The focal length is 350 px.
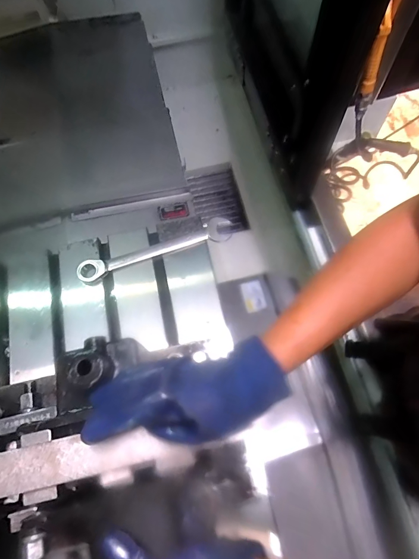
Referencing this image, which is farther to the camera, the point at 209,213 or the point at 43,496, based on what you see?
the point at 209,213

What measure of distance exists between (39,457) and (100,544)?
4.36 inches

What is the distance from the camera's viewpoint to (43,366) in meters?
0.636

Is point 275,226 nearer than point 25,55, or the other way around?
point 25,55

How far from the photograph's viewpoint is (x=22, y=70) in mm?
1166

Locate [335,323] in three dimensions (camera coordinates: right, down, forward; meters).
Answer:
(0.118, 0.041, 0.326)

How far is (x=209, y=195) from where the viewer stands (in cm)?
177.5

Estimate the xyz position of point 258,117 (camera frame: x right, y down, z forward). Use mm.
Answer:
(141, -468, 1008)

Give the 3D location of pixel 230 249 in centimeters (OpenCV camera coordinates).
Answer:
(7.8, -11.4, 132.0)

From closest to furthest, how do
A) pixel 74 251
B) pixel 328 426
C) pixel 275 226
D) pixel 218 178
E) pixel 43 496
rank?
pixel 43 496 → pixel 74 251 → pixel 328 426 → pixel 275 226 → pixel 218 178

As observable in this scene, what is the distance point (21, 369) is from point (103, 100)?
41.44 inches

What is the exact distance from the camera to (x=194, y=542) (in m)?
0.371

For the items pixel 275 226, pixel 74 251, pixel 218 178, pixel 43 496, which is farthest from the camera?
pixel 218 178

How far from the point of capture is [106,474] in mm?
326

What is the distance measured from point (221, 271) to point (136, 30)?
87.0 cm

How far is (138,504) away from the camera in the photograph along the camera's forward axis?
379mm

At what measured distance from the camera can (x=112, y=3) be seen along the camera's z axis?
1254 millimetres

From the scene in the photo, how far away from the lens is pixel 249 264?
1.334 m

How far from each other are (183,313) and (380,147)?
970mm

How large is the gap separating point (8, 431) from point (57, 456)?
10.3cm

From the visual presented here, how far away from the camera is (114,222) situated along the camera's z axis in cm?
82.6

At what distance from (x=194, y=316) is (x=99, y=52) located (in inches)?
41.18

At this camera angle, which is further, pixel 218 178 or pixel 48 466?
pixel 218 178
